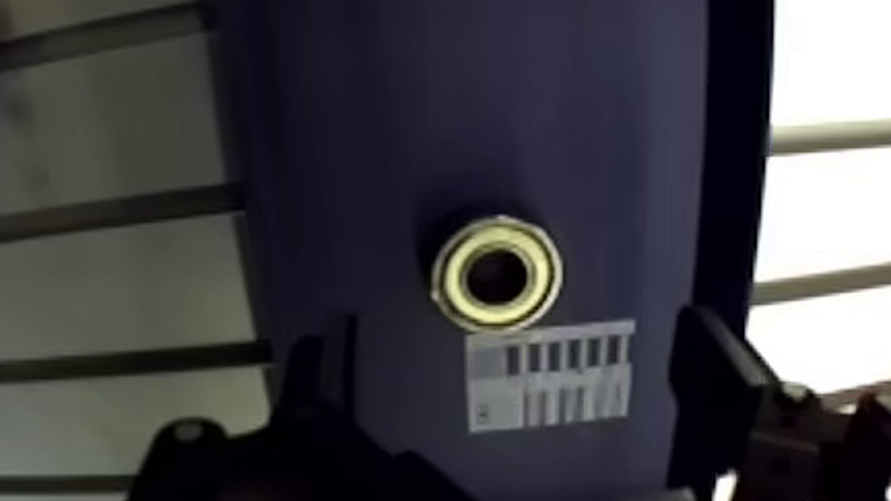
**The dark blue rectangular tray at (419, 79) stays where it is. Does the white barcode label at (551, 374) need to move up or down in the image to get there?**
Up.

**the move from the bearing at (498, 273) to the dark blue rectangular tray at (419, 79) in camera left/right, up/down, forward/back? Measure in cm. Roughly is fine.**
Left 2 centimeters; up 5 centimeters; back 2 centimeters.

